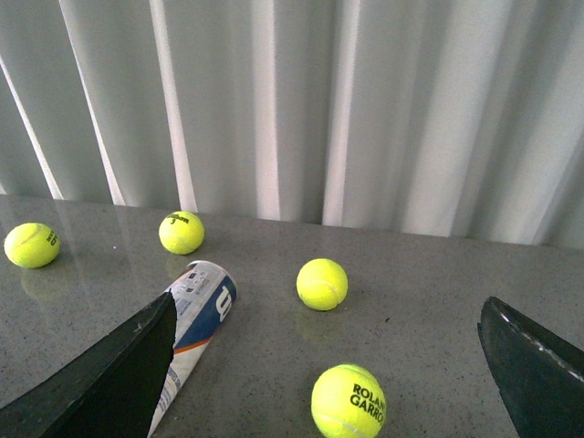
how far to the lettered ball from the fingertips -> Approximately 242 mm.
